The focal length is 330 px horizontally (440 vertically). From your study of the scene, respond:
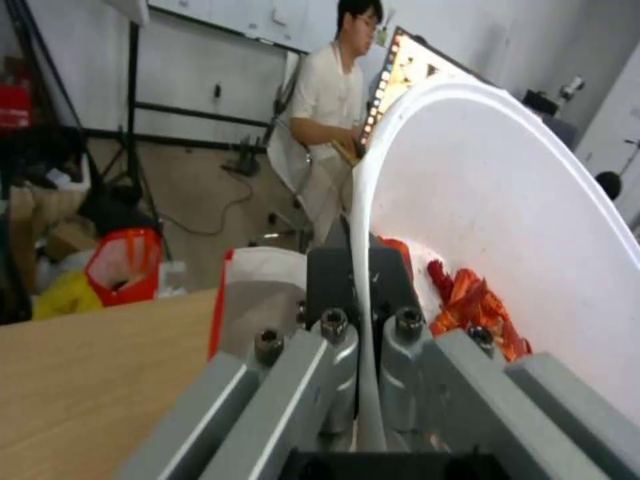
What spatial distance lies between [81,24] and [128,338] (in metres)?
2.303

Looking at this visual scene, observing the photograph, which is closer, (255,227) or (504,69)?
(255,227)

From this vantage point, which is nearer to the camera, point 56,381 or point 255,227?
point 56,381

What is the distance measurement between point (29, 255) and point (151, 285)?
0.495 m

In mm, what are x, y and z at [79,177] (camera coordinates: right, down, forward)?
(-1337, -259, 1814)

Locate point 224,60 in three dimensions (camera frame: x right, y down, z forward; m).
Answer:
(-0.771, -1.111, 2.689)

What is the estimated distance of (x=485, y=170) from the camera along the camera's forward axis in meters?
0.200

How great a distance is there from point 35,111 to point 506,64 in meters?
4.789

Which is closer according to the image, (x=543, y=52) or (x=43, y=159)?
(x=43, y=159)

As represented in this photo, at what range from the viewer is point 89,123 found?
7.746ft

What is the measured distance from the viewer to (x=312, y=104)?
1.809 metres

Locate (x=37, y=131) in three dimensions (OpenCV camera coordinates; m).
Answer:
(-1.601, -0.457, 1.842)

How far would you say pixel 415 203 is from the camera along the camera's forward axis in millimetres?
205

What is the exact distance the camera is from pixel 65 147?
1.883 metres

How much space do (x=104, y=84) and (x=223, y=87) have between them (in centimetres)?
87.0

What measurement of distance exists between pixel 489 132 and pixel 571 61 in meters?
5.969

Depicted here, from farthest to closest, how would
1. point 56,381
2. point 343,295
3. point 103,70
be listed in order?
point 103,70, point 56,381, point 343,295

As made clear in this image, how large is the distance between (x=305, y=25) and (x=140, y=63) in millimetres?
1321

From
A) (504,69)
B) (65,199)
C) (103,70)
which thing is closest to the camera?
(65,199)

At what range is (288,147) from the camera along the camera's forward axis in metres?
1.933

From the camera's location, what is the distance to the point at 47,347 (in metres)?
0.480

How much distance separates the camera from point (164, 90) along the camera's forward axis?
2.534 m

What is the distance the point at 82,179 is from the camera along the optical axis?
180.8 cm
